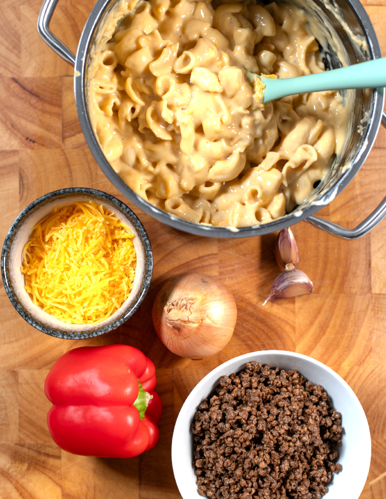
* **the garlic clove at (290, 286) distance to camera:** 0.552 metres
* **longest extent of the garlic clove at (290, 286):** 0.042 metres
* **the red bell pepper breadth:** 0.095 metres
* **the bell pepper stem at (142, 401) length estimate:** 0.030 metres
